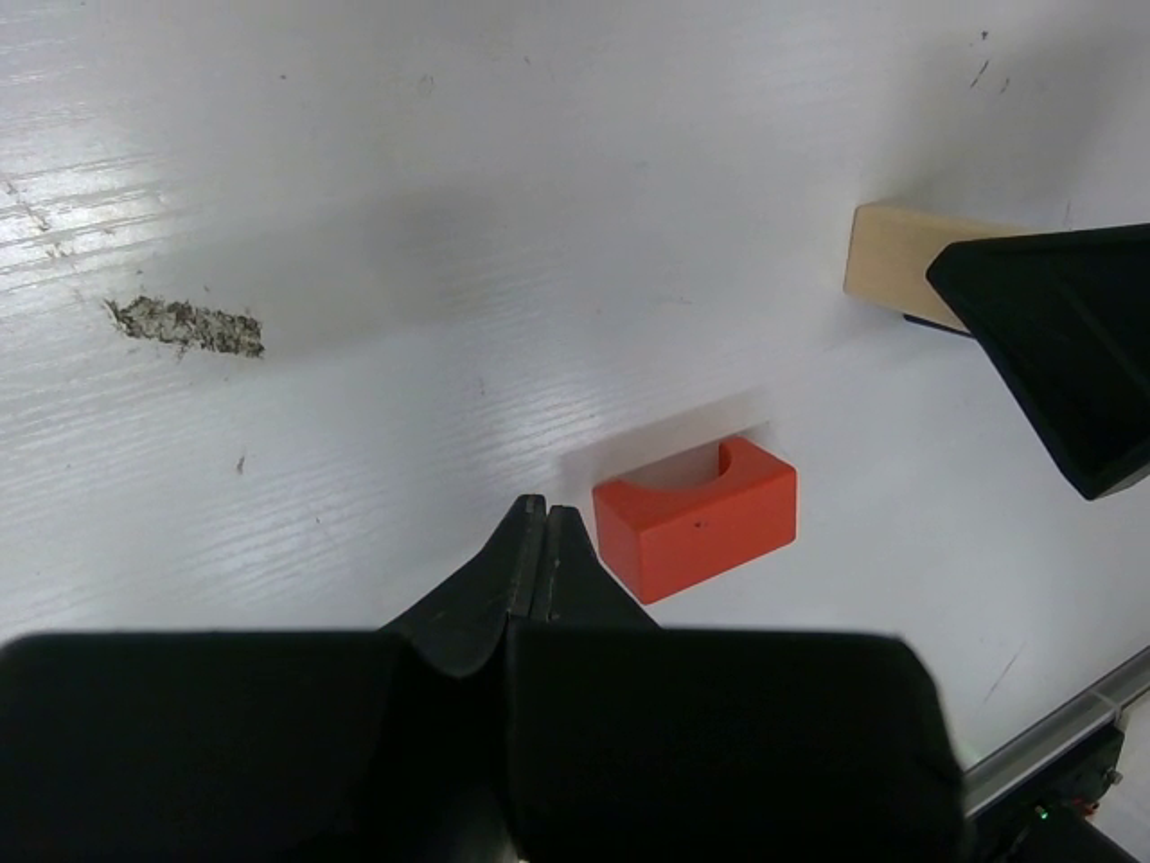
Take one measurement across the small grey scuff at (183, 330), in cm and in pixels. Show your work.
Physical size ≈ 1.0 cm
Edges: (181, 347), (188, 303)
Size in the image = √((188 − 181)² + (347 − 303)²) = 45 px
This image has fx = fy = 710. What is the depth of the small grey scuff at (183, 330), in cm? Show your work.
Depth = focal length × physical size / size in the image = 710 × 1.0 / 45 = 15.8 cm
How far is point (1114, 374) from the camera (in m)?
0.164
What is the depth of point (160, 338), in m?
0.160
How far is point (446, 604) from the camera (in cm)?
9.0
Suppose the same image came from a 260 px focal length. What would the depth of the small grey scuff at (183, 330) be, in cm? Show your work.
Depth = focal length × physical size / size in the image = 260 × 1.0 / 45 = 5.8 cm
